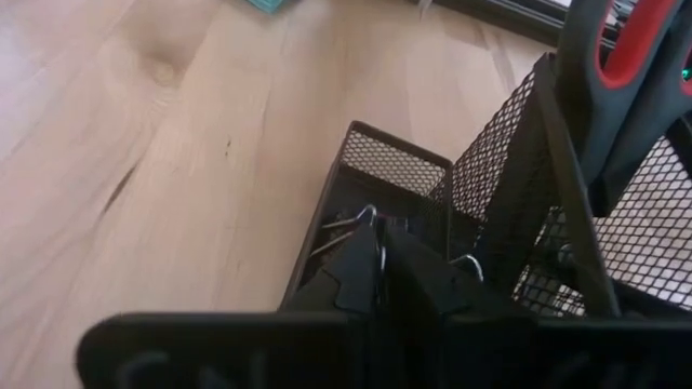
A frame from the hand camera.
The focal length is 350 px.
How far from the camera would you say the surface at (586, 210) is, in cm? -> It's roughly 8.2 cm from the lens.
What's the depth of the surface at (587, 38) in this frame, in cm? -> Its depth is about 9.4 cm.
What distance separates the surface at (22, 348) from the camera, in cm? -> 10.8 cm, roughly.
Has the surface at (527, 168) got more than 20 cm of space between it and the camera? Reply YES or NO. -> NO.
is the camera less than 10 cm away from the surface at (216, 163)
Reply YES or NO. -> NO.
